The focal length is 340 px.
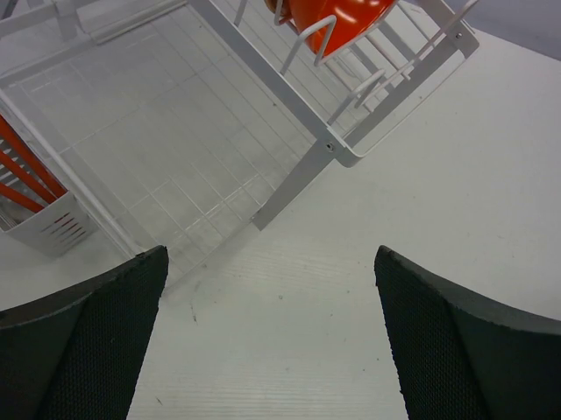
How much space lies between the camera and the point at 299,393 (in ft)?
1.200

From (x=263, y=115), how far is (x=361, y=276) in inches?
9.63

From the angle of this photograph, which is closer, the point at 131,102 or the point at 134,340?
the point at 134,340

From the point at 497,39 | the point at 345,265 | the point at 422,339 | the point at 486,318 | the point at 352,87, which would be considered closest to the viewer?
the point at 486,318

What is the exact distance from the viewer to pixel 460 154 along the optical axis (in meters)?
0.548

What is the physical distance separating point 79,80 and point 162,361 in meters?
0.328

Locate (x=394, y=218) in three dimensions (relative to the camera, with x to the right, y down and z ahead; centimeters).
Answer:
(15.0, 0.8, 47.2)

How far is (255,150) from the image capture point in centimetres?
43.4

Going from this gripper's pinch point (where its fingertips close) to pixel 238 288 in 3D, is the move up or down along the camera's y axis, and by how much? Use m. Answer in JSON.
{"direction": "down", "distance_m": 0.060}

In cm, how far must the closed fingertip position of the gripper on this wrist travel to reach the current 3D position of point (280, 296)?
25.4

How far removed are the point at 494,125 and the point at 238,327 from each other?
1.809 feet

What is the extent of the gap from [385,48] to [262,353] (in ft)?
1.659

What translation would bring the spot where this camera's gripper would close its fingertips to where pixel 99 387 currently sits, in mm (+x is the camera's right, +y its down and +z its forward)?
(-44, 25, -53)

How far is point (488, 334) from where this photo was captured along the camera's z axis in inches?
2.64

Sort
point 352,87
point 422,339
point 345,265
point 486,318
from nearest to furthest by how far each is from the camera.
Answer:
point 486,318 < point 422,339 < point 345,265 < point 352,87

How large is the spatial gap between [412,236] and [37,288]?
44.1 centimetres

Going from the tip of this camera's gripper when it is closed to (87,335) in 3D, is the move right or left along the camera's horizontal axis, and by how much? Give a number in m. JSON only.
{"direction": "left", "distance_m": 0.044}

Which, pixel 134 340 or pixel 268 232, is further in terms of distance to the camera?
pixel 268 232

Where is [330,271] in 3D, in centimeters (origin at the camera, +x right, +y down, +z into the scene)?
(5.5, 7.2, 42.0)

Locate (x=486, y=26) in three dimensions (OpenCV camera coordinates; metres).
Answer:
(0.405, -0.376, 0.681)

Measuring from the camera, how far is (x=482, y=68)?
2.076 feet

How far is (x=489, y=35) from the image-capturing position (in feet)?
2.208

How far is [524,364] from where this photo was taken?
57mm

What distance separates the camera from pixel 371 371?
39.7cm

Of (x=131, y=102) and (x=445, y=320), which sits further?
(x=131, y=102)

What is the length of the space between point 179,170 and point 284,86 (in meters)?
0.244

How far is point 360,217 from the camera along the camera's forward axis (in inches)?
17.95
